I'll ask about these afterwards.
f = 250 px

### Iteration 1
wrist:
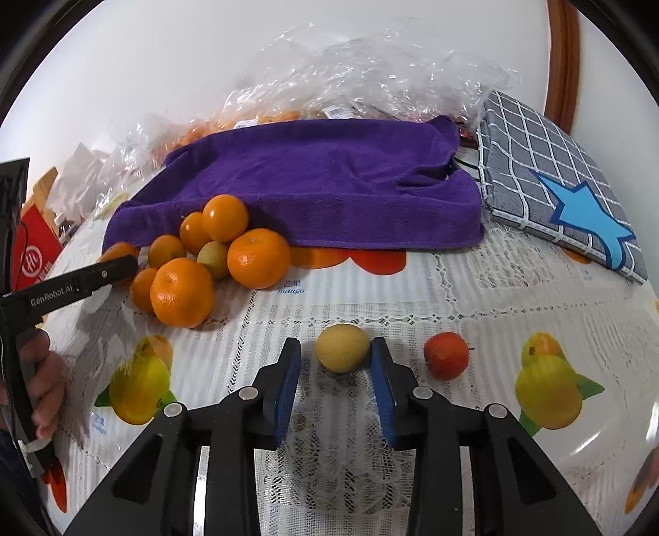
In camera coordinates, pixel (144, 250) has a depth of 201 mm.

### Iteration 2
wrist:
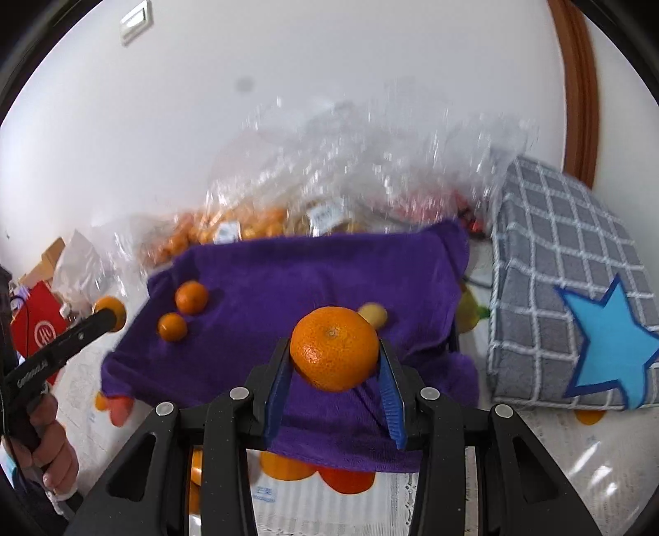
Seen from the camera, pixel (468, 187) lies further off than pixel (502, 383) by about 100 mm.
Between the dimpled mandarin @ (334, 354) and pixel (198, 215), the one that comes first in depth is the dimpled mandarin @ (334, 354).
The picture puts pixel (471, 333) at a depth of 195 mm.

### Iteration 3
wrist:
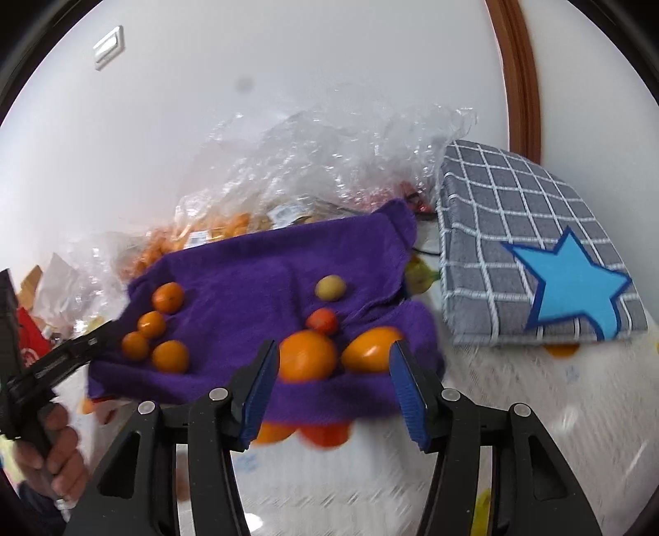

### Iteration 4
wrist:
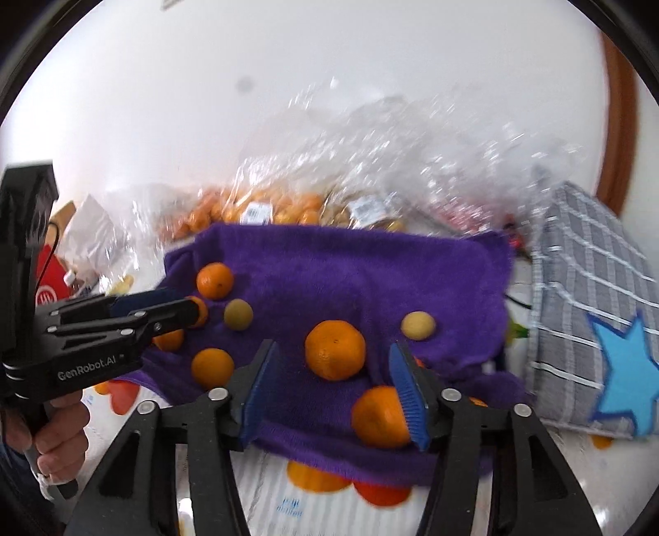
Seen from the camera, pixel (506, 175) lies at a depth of 202 mm.
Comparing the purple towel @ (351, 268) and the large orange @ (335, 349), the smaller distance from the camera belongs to the large orange.
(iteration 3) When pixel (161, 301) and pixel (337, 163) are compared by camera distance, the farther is pixel (337, 163).
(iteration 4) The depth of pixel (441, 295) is 223 mm.

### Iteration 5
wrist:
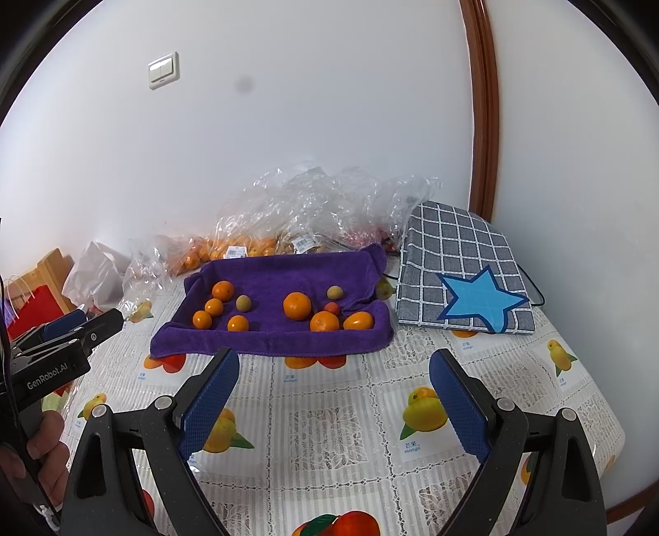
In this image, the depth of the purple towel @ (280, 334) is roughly 322 mm.
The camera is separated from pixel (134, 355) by 329 mm.
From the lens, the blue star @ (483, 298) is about 362 mm away.
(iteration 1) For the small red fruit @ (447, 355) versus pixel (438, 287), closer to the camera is the small red fruit @ (447, 355).
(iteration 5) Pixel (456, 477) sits 177 mm from the camera.
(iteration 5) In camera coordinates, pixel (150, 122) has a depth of 433 mm.
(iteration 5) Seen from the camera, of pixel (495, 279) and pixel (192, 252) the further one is pixel (192, 252).
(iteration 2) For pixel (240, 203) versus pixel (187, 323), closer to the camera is pixel (187, 323).
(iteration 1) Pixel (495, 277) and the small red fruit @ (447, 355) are 82 mm apart.
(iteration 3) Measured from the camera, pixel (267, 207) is 354 mm away.
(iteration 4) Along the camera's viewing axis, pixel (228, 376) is 167 mm out.
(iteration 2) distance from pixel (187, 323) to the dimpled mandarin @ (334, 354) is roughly 231 mm
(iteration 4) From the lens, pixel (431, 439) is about 60 mm away.
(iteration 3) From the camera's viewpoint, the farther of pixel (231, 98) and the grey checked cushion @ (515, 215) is pixel (231, 98).
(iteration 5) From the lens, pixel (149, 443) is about 46 mm away.
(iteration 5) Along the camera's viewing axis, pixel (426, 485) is 178 mm out.
